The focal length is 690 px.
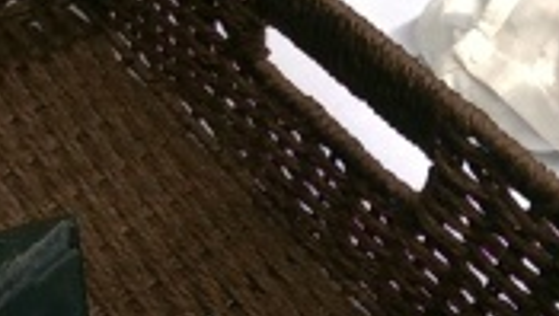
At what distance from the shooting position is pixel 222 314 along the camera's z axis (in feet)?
0.864

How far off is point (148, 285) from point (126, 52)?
121mm

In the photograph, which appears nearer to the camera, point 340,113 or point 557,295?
point 557,295

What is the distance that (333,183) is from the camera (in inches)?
9.87

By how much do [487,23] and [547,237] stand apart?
0.538 feet

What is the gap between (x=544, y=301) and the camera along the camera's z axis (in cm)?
19.0

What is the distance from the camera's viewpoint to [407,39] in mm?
377

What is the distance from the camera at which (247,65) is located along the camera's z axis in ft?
0.856

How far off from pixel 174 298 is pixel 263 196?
0.186 ft

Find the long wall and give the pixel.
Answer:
(349, 106)

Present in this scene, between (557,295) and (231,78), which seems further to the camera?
(231,78)

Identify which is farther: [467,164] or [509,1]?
[509,1]

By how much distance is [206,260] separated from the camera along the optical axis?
0.909 feet

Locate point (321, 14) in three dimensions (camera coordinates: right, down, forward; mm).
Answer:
(13, -43, 209)

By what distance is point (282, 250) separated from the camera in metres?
0.282

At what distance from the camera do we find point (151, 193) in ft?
0.970

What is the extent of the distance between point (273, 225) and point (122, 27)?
0.120m

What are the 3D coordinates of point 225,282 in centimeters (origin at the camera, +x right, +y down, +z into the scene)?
(-2.0, 4.9, 27.2)
